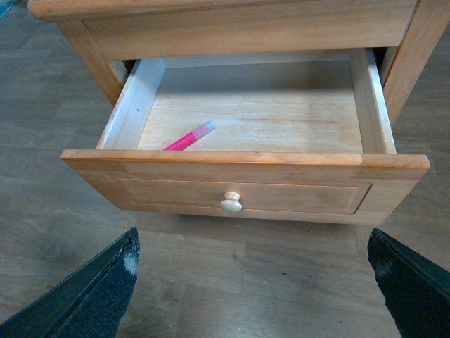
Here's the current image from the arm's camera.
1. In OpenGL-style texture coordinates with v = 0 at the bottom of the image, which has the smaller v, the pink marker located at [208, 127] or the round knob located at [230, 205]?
the round knob
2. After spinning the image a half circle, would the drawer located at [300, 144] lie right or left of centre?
left
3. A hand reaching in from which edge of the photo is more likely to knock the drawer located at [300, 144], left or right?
right
